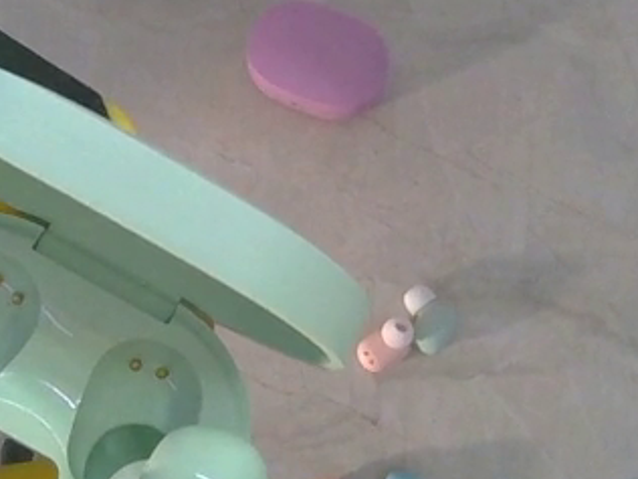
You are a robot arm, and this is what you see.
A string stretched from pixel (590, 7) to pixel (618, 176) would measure 7.6 cm.
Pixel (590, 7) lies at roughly 36.3 cm from the camera.
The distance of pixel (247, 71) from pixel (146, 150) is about 28.4 cm.
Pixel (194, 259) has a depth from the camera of 7.4 cm.
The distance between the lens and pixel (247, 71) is 35.0 cm.
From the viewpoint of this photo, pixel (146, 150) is 7.3 cm away.
